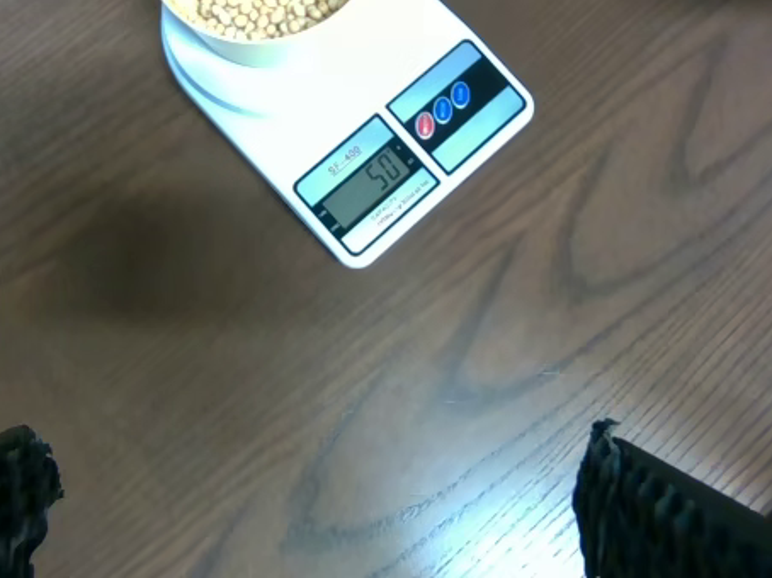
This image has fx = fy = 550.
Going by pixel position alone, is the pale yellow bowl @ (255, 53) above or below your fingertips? The pale yellow bowl @ (255, 53) appears above the fingertips in the image.
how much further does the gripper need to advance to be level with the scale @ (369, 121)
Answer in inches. Close to 10.1 inches.
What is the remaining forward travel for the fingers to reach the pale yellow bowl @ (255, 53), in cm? Around 23.0 centimetres forward.
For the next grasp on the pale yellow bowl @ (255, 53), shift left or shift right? Left, no doubt.
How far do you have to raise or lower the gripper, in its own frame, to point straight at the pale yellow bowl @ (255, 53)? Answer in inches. Go 1.9 inches up.
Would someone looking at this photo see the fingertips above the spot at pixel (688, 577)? Yes.
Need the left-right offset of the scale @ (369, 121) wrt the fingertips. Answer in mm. Around 29 millimetres right.
